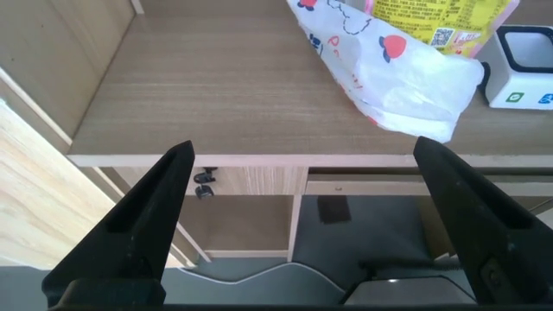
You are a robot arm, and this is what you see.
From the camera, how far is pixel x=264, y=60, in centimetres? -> 44.7 cm.
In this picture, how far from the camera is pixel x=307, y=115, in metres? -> 0.385 m.
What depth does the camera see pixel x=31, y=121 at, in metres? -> 0.307 m.
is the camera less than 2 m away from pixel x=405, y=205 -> Yes.
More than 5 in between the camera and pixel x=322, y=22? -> Yes.
